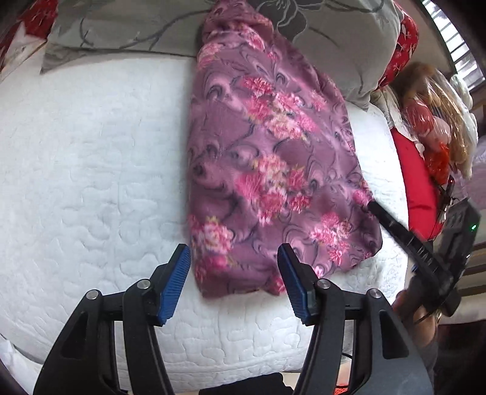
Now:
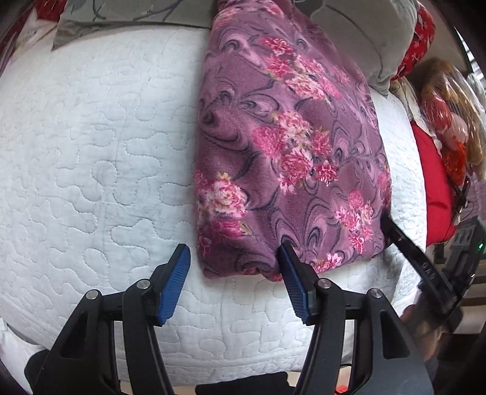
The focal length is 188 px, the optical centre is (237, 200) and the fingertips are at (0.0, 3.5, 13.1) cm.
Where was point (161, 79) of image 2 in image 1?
[152, 119]
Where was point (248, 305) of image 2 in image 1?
[240, 318]
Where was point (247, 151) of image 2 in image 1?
[232, 198]
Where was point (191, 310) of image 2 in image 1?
[193, 325]
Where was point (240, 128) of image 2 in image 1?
[225, 179]
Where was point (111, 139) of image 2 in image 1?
[110, 182]
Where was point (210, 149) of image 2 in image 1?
[200, 197]
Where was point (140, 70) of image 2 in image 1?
[130, 108]
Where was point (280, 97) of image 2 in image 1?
[259, 143]
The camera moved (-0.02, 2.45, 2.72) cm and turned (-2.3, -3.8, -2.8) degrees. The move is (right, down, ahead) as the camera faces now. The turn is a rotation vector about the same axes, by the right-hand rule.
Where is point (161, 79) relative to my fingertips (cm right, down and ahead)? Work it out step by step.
Same point in image 1: (152, 119)
Lens distortion: too large to triangulate
Depth by eye ~ 14.6 cm
Right of the camera ~ -7.5 cm
Down from the camera ~ -12.1 cm
From the fingertips = (right, down, depth) - fingertips = (-7.5, -12.1, 14.6) - (0.0, 3.5, 13.1) = (-7.5, -15.6, 1.5) cm
If I closed now, would that point be between the fingertips? no
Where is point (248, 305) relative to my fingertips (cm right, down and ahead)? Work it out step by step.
Same point in image 1: (240, 318)
Lens distortion: too large to triangulate
Depth by eye ~ 14.6 cm
Right of the camera ~ 1.0 cm
Down from the camera ~ 9.2 cm
From the fingertips = (right, down, depth) - fingertips = (1.0, 9.2, 14.6) - (0.0, 3.5, 13.1) = (1.0, 5.7, 1.5) cm
If I closed now, would that point be between the fingertips? no
